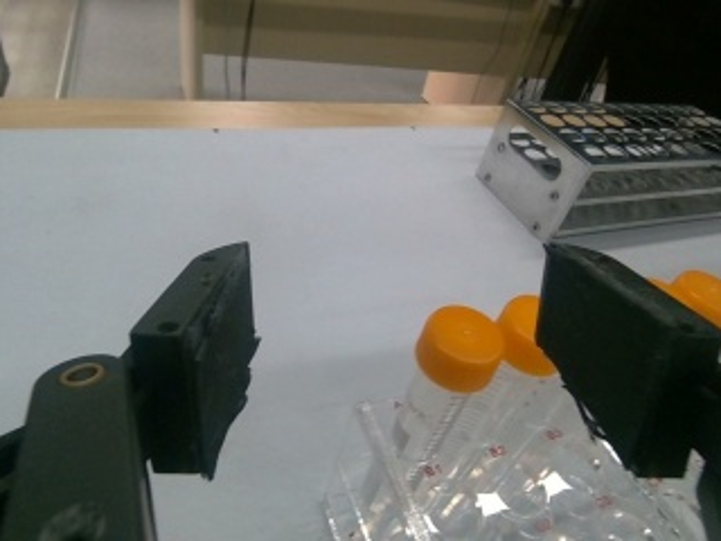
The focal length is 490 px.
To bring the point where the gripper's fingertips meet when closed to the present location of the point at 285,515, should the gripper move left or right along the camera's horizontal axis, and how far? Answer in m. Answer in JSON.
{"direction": "left", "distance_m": 0.037}

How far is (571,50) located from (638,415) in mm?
1673

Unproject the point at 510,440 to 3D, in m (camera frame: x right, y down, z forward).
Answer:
(0.050, 0.057, 0.165)

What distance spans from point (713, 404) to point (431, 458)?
3.89 inches

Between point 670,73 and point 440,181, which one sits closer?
point 440,181

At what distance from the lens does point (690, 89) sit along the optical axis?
1265 millimetres

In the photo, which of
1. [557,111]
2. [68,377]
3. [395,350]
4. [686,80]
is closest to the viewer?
[68,377]

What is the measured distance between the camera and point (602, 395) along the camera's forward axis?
0.08 m

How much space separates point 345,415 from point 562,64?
5.187 feet

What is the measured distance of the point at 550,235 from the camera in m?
0.39

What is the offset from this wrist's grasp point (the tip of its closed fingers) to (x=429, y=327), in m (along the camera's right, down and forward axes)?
(0.011, 0.007, 0.011)

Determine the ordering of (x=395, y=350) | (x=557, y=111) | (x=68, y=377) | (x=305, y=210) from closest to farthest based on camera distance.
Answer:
(x=68, y=377)
(x=395, y=350)
(x=305, y=210)
(x=557, y=111)

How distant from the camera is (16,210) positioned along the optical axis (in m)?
0.30

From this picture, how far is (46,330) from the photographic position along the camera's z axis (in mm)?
240

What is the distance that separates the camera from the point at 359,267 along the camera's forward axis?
12.85 inches

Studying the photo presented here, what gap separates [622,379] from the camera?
78 mm

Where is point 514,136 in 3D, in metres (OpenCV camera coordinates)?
(0.128, -0.111, 0.409)

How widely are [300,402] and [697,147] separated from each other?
1.275 ft

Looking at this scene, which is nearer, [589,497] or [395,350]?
[589,497]

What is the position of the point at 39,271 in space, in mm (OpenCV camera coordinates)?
(-179, 1, 267)

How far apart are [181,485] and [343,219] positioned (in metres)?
0.21

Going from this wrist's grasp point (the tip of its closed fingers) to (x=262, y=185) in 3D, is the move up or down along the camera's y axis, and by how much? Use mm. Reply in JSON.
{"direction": "up", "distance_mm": 72}

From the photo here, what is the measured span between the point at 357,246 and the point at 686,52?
1370 mm

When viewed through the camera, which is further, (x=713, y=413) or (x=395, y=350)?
(x=395, y=350)

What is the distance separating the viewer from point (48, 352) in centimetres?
23.0

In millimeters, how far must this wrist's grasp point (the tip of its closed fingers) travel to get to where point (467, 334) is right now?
25

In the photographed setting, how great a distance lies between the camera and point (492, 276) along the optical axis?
1.138 ft
